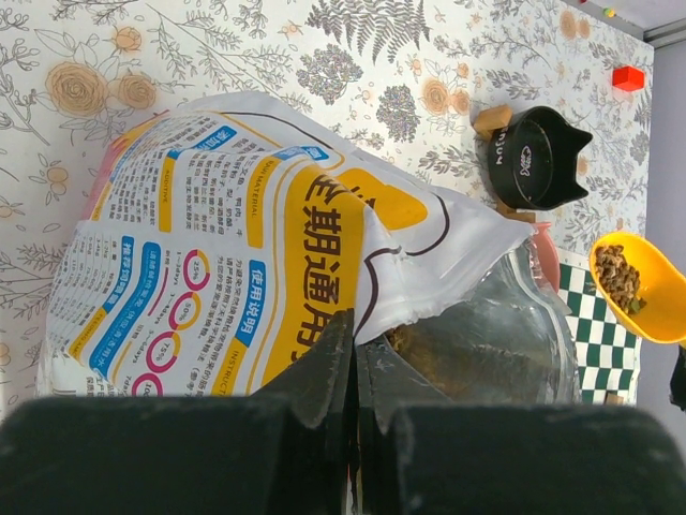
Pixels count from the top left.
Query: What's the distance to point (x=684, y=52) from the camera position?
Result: 766 mm
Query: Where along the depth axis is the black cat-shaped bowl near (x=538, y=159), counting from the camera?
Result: 589 mm
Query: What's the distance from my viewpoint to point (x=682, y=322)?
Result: 360 mm
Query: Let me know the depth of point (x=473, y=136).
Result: 563 mm
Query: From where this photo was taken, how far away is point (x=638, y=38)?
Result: 773 mm
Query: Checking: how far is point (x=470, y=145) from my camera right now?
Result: 560 mm
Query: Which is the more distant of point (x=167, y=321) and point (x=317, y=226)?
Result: point (x=167, y=321)
